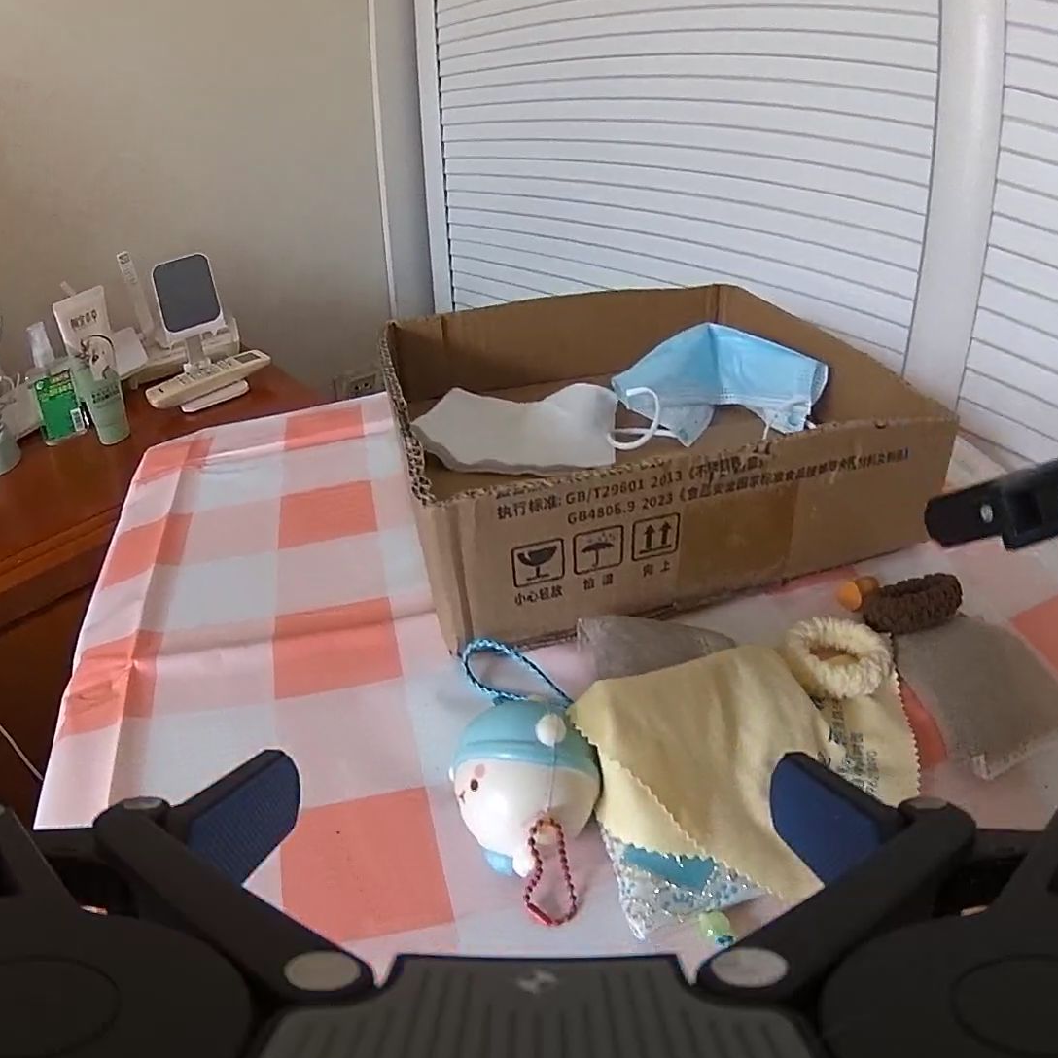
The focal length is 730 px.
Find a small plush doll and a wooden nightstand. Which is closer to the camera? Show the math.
Small plush doll: at (524, 773), depth ≈ 20.5 cm
Wooden nightstand: at (6, 553), depth ≈ 47.9 cm
Comparison: 20.5 < 47.9
Closer to the camera: small plush doll
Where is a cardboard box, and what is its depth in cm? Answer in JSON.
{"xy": [676, 527], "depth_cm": 28.4}
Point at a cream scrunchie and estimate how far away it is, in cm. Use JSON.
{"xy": [860, 677], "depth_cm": 26.4}
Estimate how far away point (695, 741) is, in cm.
22.0
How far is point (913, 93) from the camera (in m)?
0.414
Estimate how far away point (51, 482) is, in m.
0.567
